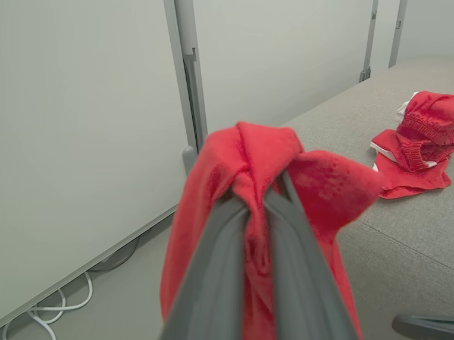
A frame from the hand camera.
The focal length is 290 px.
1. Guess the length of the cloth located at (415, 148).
approximately 16.9 centimeters
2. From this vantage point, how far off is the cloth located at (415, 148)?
approximately 42.8 centimeters
